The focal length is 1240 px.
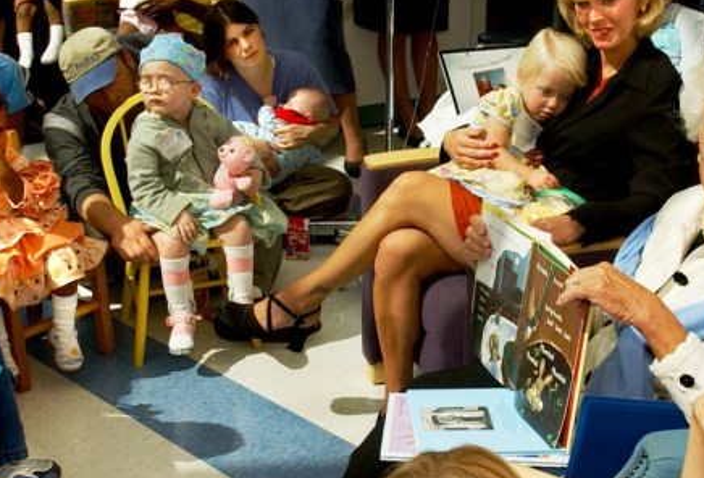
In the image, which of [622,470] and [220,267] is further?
[220,267]

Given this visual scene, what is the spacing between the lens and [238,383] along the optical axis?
12.9 ft

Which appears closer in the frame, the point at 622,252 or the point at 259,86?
the point at 622,252

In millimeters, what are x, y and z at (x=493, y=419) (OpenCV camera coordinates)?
(301, 385, 2659)

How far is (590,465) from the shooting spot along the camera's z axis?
7.65 ft

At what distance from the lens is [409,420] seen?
2.60 meters

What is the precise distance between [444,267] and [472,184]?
0.82 feet

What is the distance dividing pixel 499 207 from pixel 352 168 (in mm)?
2561

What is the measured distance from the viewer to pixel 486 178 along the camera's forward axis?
3.39 m

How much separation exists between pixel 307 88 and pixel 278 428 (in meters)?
1.38

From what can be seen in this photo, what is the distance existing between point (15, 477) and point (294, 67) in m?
1.90

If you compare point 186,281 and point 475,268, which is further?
point 186,281

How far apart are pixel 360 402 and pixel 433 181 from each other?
2.50 feet

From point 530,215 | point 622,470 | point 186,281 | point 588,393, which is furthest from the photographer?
point 186,281

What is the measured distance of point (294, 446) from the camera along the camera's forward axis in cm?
354

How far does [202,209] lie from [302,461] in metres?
0.93

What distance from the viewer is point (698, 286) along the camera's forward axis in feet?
8.72

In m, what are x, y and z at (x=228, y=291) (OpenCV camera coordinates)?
(-0.43, 0.18, 4.32)

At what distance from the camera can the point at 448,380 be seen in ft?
9.42

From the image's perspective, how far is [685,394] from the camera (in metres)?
2.41

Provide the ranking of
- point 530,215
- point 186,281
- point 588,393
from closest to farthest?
point 588,393, point 530,215, point 186,281

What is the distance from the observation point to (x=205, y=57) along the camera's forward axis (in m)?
4.35

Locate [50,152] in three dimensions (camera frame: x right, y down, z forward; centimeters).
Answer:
(-102, -29, 416)
